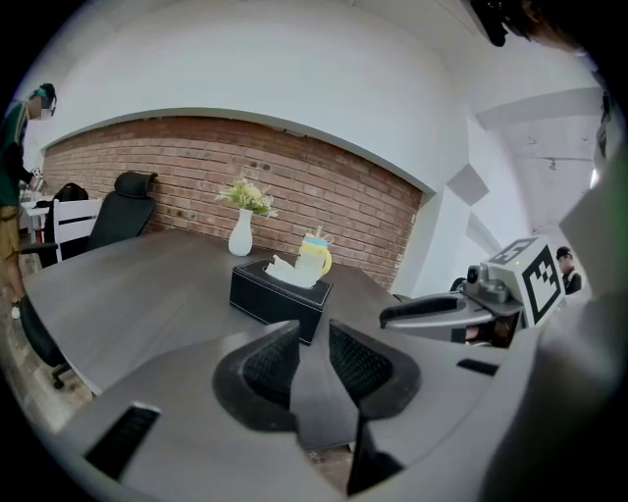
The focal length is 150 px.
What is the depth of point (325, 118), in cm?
58.9
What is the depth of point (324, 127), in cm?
60.2
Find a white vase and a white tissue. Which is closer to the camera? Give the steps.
White vase: pixel (240, 239), depth ≈ 59.9 cm
White tissue: pixel (301, 277), depth ≈ 32.5 cm
Compare the depths: 32.5 < 59.9
Closer to the camera: white tissue
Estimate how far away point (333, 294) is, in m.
0.52
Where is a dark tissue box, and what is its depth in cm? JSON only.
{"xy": [265, 297], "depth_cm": 28.0}
